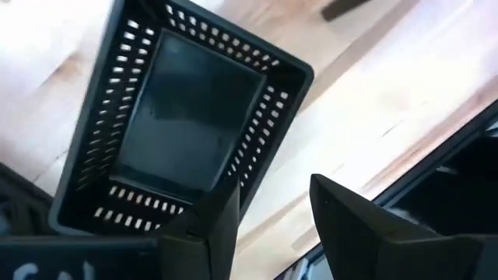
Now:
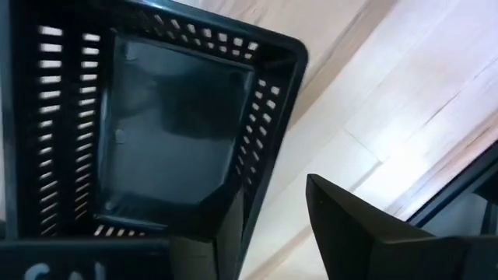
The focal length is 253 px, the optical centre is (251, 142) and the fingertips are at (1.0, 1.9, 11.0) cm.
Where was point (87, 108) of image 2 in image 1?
[131, 85]
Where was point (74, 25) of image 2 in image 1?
[144, 21]
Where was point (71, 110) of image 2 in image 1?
[123, 84]
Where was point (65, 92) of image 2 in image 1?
[125, 70]
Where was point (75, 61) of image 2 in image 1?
[137, 47]
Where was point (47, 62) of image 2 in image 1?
[123, 45]
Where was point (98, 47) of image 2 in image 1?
[151, 40]
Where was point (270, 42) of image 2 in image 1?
[290, 63]
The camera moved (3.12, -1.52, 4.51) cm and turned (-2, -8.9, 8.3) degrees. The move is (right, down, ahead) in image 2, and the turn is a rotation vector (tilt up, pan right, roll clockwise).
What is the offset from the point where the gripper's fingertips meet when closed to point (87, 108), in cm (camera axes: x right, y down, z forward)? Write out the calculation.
Same point in image 1: (131, 85)
Lens distortion: small
With the camera's turn undone = (131, 85) rotated by (2, 8.9, -8.3) degrees = (168, 94)
Parallax in x = 168 - 87 = 81 px
Pixels from centre = 168 - 251 = -83 px
Depth = (focal length · move right - pixels from centre · move ahead) / parallax = (253 · 3.12 - (-83) · 4.51) / 81 = (789.36 - (-374.33)) / 81 = 1163.69 / 81 = 14.4 cm
Right of the camera = (x - centre x) · depth / focal length = (87 - 251) · 14.4 / 253 = -9.3 cm
Down from the camera = (y - centre y) · depth / focal length = (108 - 142) · 14.4 / 253 = -1.9 cm
Offset = (right, down, depth) - fingertips = (-9.3, -1.9, 14.4) - (1.0, 1.9, 11.0) = (-10.3, -3.8, 3.4) cm
Between the fingers? no
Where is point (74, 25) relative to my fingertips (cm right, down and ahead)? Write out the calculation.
Same point in image 1: (144, 21)
Lens distortion: small
With the camera's turn undone = (144, 21) rotated by (2, 8.9, -8.3) degrees = (170, 31)
Parallax in x = 170 - 74 = 96 px
Pixels from centre = 170 - 251 = -81 px
Depth = (focal length · move right - pixels from centre · move ahead) / parallax = (253 · 3.12 - (-81) · 4.51) / 96 = (789.36 - (-365.31)) / 96 = 1154.67 / 96 = 12.0 cm
Right of the camera ≈ -8.5 cm
Down from the camera ≈ -5.7 cm
Offset = (right, down, depth) - fingertips = (-8.5, -5.7, 12.0) - (1.0, 1.9, 11.0) = (-9.5, -7.6, 1.0) cm
Between the fingers? no
